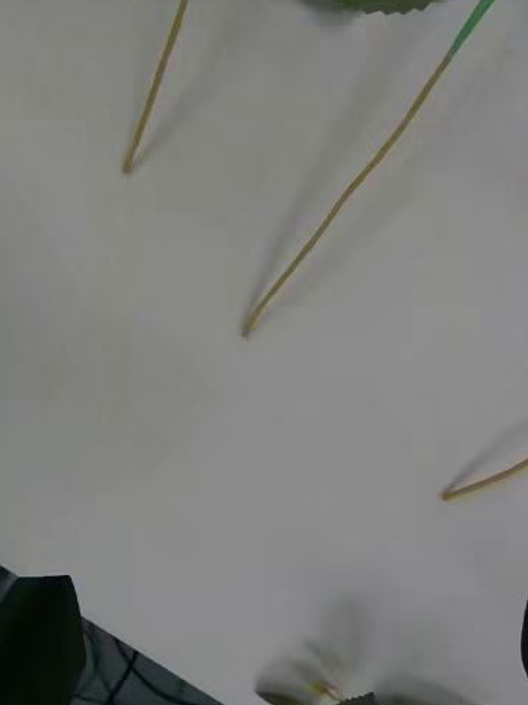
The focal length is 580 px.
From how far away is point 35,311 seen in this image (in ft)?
1.002

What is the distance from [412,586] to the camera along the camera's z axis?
0.996 feet

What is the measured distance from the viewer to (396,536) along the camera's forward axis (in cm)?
29.7

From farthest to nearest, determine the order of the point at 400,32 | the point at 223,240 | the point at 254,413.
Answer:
the point at 254,413 → the point at 223,240 → the point at 400,32

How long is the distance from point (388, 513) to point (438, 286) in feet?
0.389

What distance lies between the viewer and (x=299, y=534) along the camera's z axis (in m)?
0.310

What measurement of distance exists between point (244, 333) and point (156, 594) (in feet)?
0.565

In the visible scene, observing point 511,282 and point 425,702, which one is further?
point 425,702

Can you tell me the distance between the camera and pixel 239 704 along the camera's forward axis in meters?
0.359

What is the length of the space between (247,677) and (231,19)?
0.353 meters

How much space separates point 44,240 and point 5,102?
0.223 ft

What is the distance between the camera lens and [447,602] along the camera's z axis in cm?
30.2

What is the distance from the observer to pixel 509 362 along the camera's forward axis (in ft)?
0.836

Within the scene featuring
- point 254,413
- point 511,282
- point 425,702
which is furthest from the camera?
point 425,702

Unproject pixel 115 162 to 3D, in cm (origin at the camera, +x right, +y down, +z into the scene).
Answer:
(-7.0, -9.0, 26.9)

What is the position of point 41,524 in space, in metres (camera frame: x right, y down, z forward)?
(-0.131, 0.101, 0.351)

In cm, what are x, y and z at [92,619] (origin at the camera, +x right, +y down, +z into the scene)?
(-10.4, 16.2, 36.6)

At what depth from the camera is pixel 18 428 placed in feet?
1.091

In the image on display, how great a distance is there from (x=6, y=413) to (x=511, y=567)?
0.281 metres

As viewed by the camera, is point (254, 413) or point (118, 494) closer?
point (254, 413)

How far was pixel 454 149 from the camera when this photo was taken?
23.2 cm

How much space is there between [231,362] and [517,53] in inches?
7.30

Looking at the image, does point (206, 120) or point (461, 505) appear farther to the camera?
point (461, 505)
